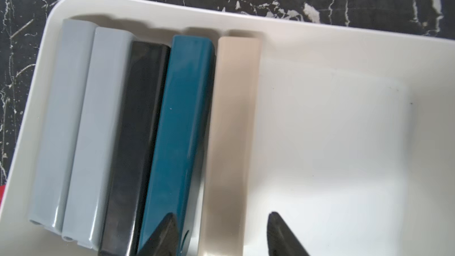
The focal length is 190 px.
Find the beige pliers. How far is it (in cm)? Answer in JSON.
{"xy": [230, 132], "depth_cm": 11.0}
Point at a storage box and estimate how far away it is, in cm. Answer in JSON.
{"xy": [400, 147], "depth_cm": 13.4}
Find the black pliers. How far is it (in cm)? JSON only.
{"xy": [135, 147], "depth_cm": 11.8}
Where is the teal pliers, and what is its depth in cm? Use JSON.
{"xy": [183, 132], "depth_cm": 11.4}
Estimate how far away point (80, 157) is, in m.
0.12
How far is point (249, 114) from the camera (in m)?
0.11
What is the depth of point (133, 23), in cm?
13.7
